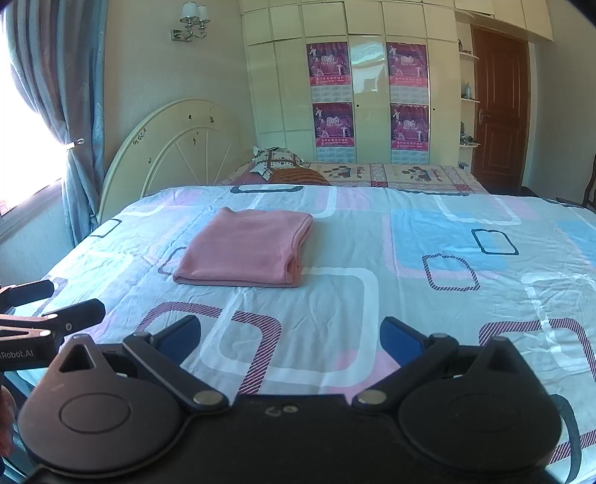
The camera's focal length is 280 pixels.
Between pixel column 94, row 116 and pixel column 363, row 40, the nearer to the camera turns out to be pixel column 94, row 116.
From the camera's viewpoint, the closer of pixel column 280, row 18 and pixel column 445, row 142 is pixel column 280, row 18.
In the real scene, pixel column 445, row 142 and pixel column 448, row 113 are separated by 0.3 m, point to point.
